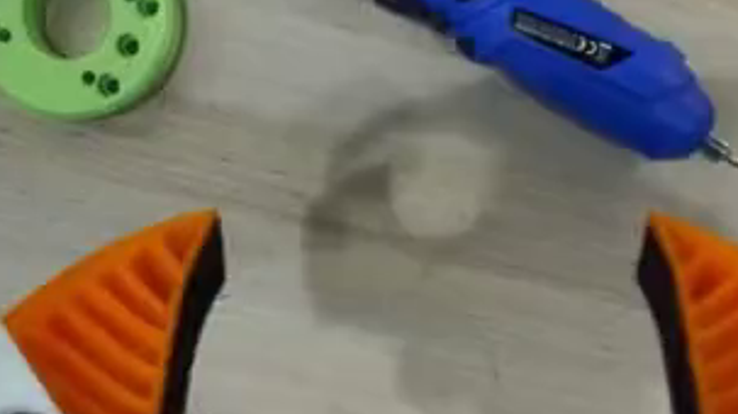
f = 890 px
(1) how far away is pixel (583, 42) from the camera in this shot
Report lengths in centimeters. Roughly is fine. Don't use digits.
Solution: thirty-five centimetres
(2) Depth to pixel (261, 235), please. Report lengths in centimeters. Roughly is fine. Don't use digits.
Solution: forty-one centimetres
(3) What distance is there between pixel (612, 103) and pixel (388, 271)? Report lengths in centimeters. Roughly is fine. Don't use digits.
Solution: twelve centimetres
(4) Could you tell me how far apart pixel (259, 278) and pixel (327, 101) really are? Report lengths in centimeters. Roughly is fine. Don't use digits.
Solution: nine centimetres
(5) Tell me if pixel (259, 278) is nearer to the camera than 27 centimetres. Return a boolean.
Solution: false
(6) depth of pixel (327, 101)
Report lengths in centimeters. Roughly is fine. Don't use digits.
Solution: forty centimetres
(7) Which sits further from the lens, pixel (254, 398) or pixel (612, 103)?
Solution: pixel (254, 398)
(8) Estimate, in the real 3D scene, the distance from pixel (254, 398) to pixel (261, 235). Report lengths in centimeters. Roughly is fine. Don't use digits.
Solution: seven centimetres
